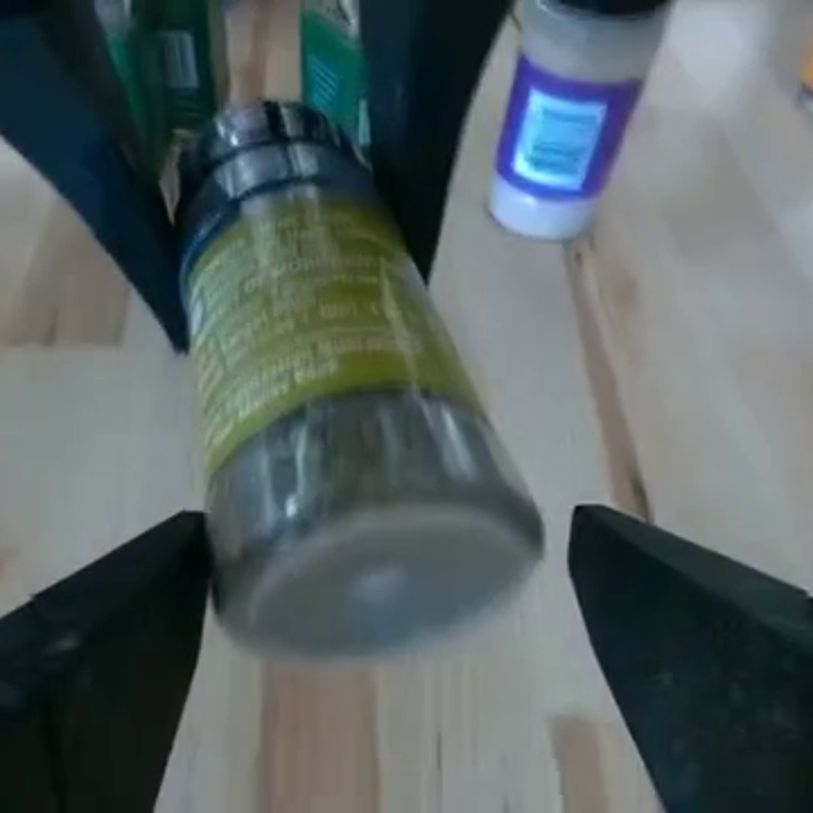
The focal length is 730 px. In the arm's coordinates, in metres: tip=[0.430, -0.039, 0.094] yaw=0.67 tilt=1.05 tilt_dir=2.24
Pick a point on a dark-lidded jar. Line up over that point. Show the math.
Dark-lidded jar: pixel (373, 520)
Where the gripper would land: (383, 540)
Error right in the picture: about -0.004 m
Error up in the picture: about -0.013 m, ignoring height (the point only appears above the landing spot because of the viewpoint)
Picture right, in the arm's axes = (cos(yaw), sin(yaw)) = (cos(0.67), sin(0.67)) = (0.784, 0.621)
Picture up, in the arm's axes = (-sin(yaw), cos(yaw)) = (-0.621, 0.784)
Move = error right * picture right + error up * picture up = -0.004 * (0.784, 0.621) + (-0.013) * (-0.621, 0.784) = (0.005, -0.013) m
Goal = tip + move = (0.430, -0.039) + (0.005, -0.013) = (0.435, -0.052) m
Distance to move = sqrt(0.005^2 + (-0.013)^2) = 0.014 m
Already lined up (within 0.02 m)? 0.014 < 0.02, so yes
